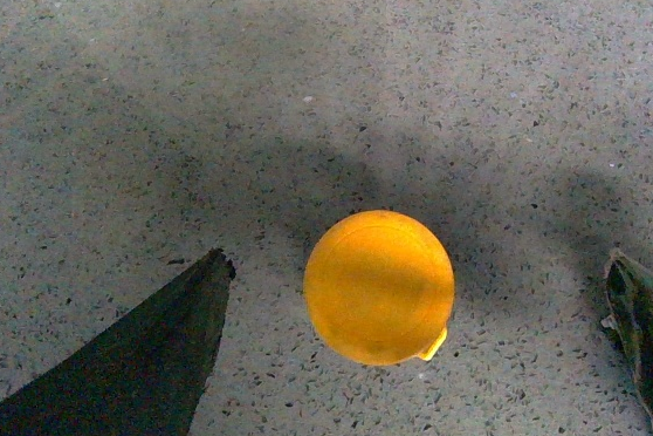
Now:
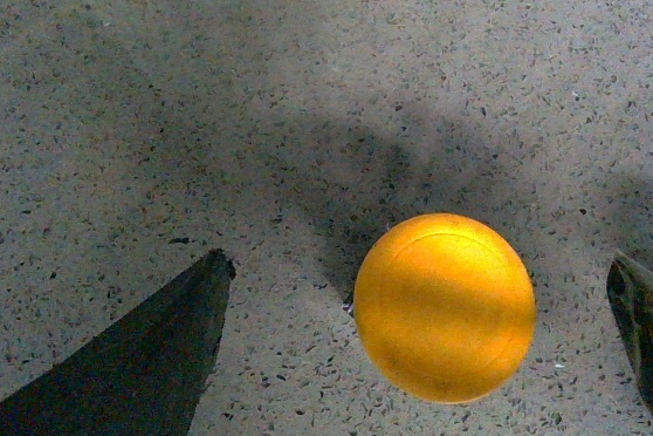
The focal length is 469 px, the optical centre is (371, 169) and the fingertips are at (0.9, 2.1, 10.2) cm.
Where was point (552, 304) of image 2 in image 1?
[511, 291]
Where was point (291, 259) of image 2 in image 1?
[275, 270]
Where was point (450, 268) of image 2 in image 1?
[379, 253]
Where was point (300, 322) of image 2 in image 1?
[285, 325]
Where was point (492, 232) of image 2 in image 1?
[415, 223]
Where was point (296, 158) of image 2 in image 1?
[274, 181]
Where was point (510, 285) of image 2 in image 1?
[430, 263]
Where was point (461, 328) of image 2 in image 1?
[389, 301]
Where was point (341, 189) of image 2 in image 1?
[315, 204]
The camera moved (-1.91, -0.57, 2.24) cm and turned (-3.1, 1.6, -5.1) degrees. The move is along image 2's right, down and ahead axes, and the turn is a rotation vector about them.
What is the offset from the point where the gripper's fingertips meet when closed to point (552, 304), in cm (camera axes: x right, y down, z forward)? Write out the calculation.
Same point in image 1: (511, 291)
Lens distortion: small
Without the rotation = (511, 291) rotated by (3.1, -1.6, 5.1) degrees = (485, 275)
Parallax in x = 485 - 552 = -67 px
Pixels from centre = 485 - 371 = 114 px
Depth = (focal length * move right - pixels from centre * move ahead) / parallax = (469 * (-1.91) - 114 * 2.24) / (-67) = (-895.79 - 255.36) / (-67) = -1151.15 / (-67) = 17.2 cm
Right of the camera = (x - centre x) * depth / focal length = (552 - 371) * 17.2 / 469 = 6.6 cm
Down from the camera = (y - centre y) * depth / focal length = (304 - 169) * 17.2 / 469 = 5.0 cm
From the fingertips = (right, down, depth) - fingertips = (6.6, 5.0, 17.2) - (0.9, 2.1, 10.2) = (5.7, 2.9, 7.0) cm
Between the fingers? no
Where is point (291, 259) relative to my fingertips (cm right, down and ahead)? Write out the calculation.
Same point in image 1: (275, 270)
Lens distortion: small
Without the rotation = (275, 270) rotated by (3.1, -1.6, 5.1) degrees = (255, 235)
Parallax in x = 255 - 291 = -36 px
Pixels from centre = 255 - 371 = -116 px
Depth = (focal length * move right - pixels from centre * move ahead) / parallax = (469 * (-1.91) - (-116) * 2.24) / (-36) = (-895.79 - (-259.84)) / (-36) = -635.95 / (-36) = 17.7 cm
Right of the camera = (x - centre x) * depth / focal length = (291 - 371) * 17.7 / 469 = -3.0 cm
Down from the camera = (y - centre y) * depth / focal length = (259 - 169) * 17.7 / 469 = 3.4 cm
From the fingertips = (right, down, depth) - fingertips = (-3.0, 3.4, 17.7) - (0.9, 2.1, 10.2) = (-3.9, 1.3, 7.5) cm
Between the fingers? no
